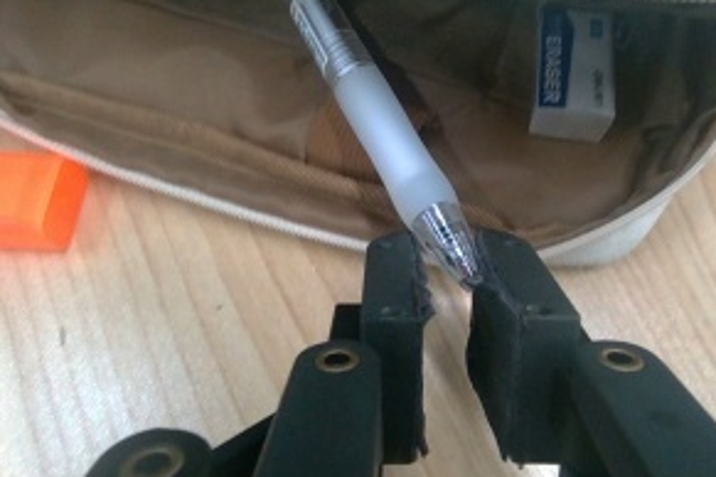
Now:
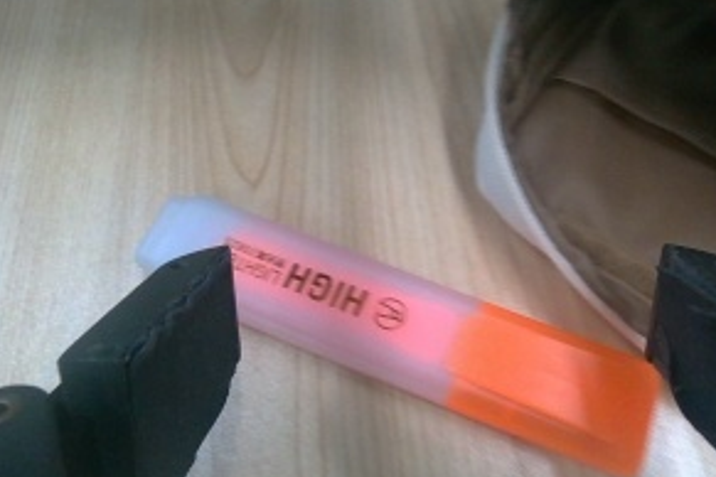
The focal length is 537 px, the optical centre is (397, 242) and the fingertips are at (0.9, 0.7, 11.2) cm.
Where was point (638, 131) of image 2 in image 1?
out of view
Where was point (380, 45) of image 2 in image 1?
out of view
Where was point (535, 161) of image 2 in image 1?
out of view
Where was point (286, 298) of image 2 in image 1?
out of view
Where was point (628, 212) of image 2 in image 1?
[56, 53]
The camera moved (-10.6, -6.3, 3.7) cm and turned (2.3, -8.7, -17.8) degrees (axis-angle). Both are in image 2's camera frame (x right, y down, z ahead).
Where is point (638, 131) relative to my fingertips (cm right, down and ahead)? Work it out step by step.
Same point in image 1: out of view, so can't triangulate
Depth ≈ 13.1 cm
Right of the camera = (x - centre x) * depth / focal length = (638 - 397) * 13.1 / 537 = 5.9 cm
Down from the camera = (y - centre y) * depth / focal length = (131 - 242) * 13.1 / 537 = -2.7 cm
Offset = (right, down, depth) - fingertips = (5.9, -2.7, 13.1) - (0.9, 0.7, 11.2) = (5.0, -3.4, 1.9) cm
Between the fingers? no
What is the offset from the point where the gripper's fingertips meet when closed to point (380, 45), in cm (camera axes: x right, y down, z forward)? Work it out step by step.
Same point in image 1: out of view, so can't triangulate
Depth ≈ 16.8 cm
Right of the camera = (x - centre x) * depth / focal length = (380 - 397) * 16.8 / 537 = -0.5 cm
Down from the camera = (y - centre y) * depth / focal length = (45 - 242) * 16.8 / 537 = -6.2 cm
Offset = (right, down, depth) - fingertips = (-0.5, -6.2, 16.8) - (0.9, 0.7, 11.2) = (-1.4, -6.9, 5.6) cm
Between the fingers? no
